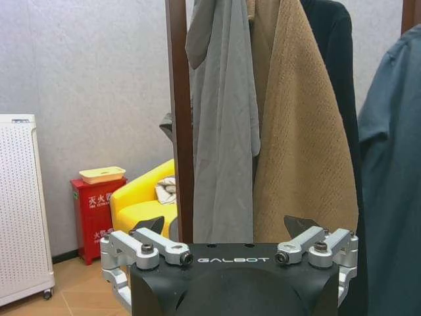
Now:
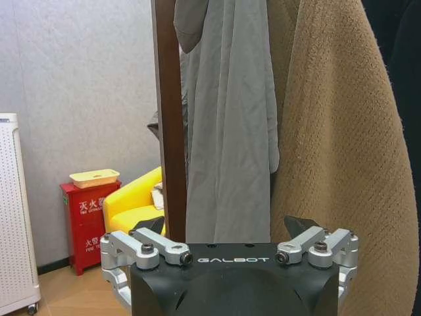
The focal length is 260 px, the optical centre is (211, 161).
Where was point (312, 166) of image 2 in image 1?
[282, 151]
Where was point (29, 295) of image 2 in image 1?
[44, 280]
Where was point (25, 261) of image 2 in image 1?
[42, 249]
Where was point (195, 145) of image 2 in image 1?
[201, 139]
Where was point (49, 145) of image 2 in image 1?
[60, 144]
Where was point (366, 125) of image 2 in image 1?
[318, 123]
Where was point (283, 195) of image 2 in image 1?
[263, 171]
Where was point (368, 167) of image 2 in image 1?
[319, 151]
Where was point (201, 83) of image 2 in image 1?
[205, 92]
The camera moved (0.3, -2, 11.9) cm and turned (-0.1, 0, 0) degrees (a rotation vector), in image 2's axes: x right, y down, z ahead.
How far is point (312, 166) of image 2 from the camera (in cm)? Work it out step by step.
Same point in image 1: (282, 151)
Lens distortion: small
With the camera's turn undone = (282, 151) rotated by (0.1, 0, 0) degrees = (282, 151)
Disparity in x = 282 - 312 = -30 px
Pixels from centre = 282 - 211 = 71 px
Depth = (focal length × move right - pixels from centre × move ahead) / disparity = (260 × 0.3 - 71 × 11.9) / (-30) = (78 - 844.9) / (-30) = -766.9 / (-30) = 25.6 cm
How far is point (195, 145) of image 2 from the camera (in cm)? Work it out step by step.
Same point in image 1: (201, 139)
Lens distortion: small
With the camera's turn undone = (201, 139) rotated by (0.1, 0, 0) degrees = (201, 139)
Disparity in x = 201 - 195 = 6 px, too small to triangulate
Depth ≈ 37.1 cm
